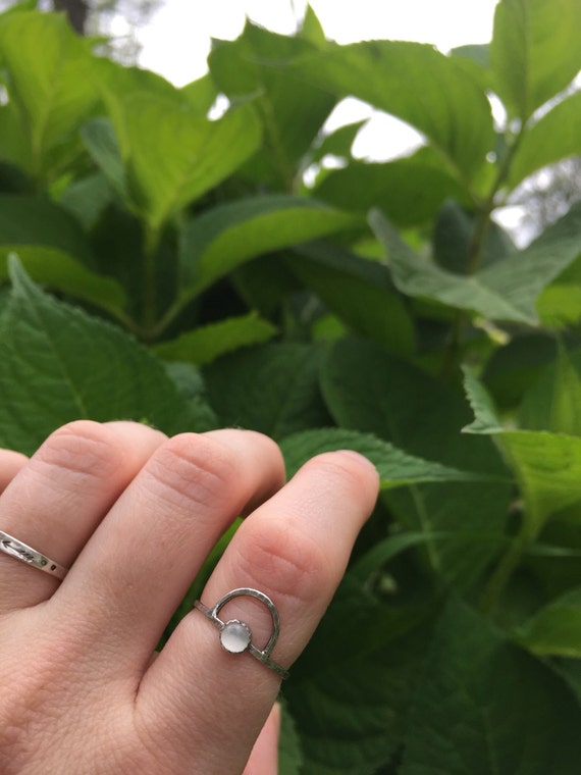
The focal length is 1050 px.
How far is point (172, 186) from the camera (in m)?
0.26
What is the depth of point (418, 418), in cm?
25.5
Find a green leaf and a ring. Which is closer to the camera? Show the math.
Green leaf: at (425, 437), depth: about 25.3 cm
Ring: at (243, 631), depth: about 16.3 cm
Depths: 16.3 < 25.3
Closer to the camera: ring
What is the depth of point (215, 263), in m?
0.26
